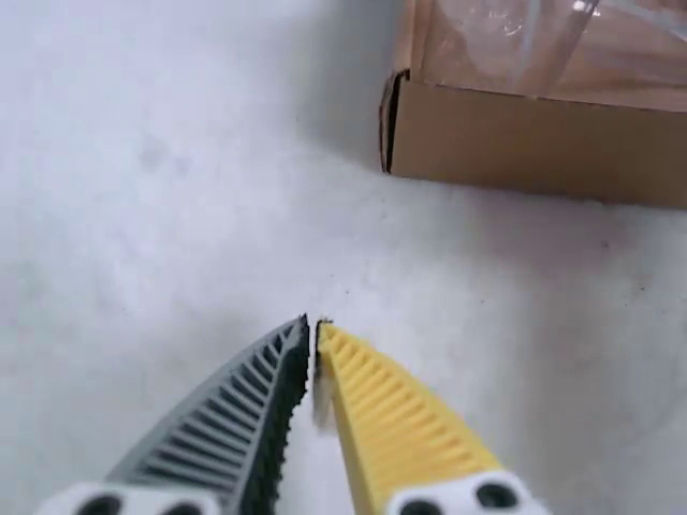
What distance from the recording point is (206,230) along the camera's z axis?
18.2 centimetres

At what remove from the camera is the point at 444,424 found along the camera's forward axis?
9.3 centimetres

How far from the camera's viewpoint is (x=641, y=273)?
17.0cm

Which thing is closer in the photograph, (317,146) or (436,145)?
(436,145)

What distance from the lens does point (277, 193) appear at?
188 millimetres

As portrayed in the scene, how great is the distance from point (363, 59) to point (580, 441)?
173 millimetres

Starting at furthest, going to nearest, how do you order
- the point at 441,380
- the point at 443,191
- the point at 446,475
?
the point at 443,191 > the point at 441,380 > the point at 446,475

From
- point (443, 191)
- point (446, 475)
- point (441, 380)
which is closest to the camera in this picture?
point (446, 475)

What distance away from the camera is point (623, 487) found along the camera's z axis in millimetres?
140

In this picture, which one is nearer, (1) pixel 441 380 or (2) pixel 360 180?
(1) pixel 441 380

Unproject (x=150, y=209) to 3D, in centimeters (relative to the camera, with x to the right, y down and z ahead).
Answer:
(-7.4, -1.9, 18.6)

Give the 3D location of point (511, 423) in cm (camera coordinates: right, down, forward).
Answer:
(5.1, 5.0, 14.9)

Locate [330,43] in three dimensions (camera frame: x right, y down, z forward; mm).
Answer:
(-7, -99, 223)

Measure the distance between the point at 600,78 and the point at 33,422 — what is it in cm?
25.2

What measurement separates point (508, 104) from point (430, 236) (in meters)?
0.054

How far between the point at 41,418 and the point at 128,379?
0.093 feet

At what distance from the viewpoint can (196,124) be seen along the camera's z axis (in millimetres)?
204

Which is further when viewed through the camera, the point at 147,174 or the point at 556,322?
the point at 147,174

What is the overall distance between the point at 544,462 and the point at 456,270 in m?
0.066

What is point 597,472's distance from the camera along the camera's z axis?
5.60 inches

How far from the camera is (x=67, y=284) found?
0.569 ft

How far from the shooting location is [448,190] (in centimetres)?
18.6

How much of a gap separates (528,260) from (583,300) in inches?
0.87
